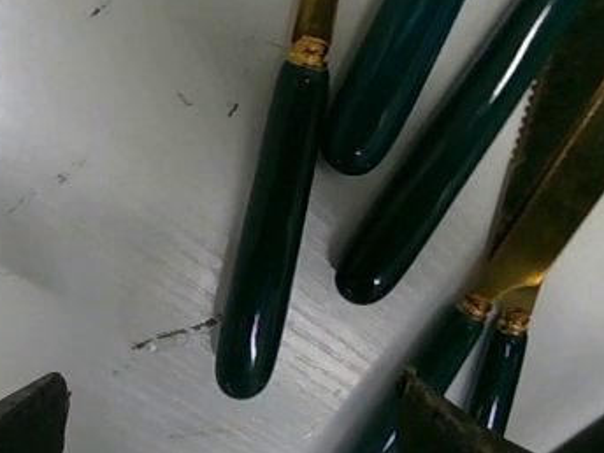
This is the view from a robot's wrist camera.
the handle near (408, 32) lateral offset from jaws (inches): 1.4 to the right
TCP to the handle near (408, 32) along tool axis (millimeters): 40
